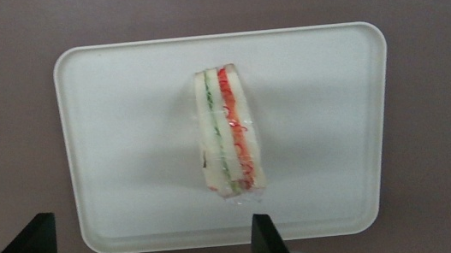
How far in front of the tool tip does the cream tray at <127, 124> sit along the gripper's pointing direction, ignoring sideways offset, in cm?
About 23.9 centimeters along the axis.

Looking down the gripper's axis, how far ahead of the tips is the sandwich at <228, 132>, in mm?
It's 174 millimeters.

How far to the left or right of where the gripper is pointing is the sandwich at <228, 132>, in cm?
For the sandwich at <228, 132>: 6.1 centimeters right.

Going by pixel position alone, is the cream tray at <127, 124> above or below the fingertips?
In the image, the cream tray at <127, 124> is above the fingertips.

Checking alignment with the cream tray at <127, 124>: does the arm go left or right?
Confirmed: left.

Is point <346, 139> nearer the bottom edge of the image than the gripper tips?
No.

